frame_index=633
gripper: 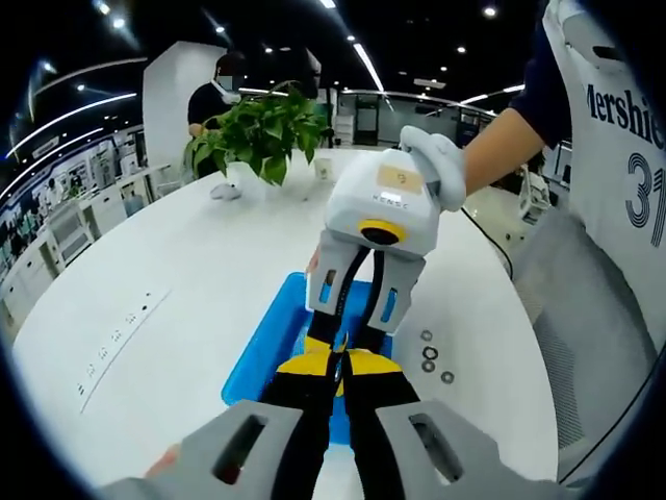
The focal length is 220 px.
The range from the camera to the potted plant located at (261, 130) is 422mm.
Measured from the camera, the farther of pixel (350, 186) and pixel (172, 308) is pixel (172, 308).
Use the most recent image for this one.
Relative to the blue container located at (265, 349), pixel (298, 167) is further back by 808mm.
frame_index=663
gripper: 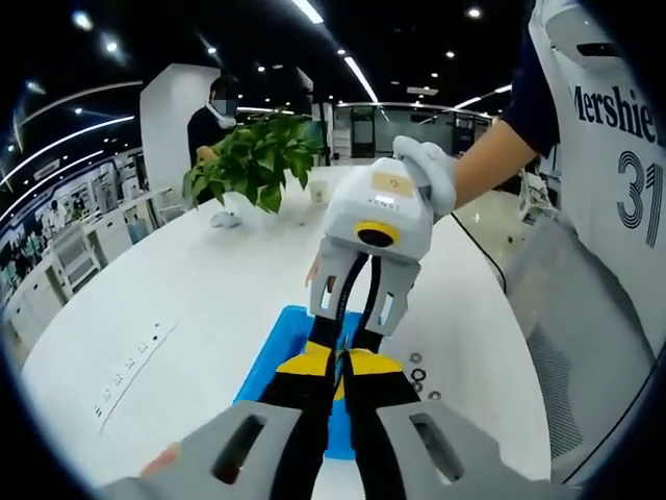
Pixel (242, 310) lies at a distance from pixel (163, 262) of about 383mm.
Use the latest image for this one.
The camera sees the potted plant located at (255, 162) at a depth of 472mm.
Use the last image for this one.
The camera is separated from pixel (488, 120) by 4143mm.
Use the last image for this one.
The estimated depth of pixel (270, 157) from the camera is 454mm.
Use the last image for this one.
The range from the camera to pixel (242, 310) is 336mm.
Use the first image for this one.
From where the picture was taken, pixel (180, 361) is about 185mm away.
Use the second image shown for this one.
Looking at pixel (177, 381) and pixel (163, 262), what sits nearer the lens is pixel (177, 381).
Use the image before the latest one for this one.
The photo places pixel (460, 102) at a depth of 4180mm.
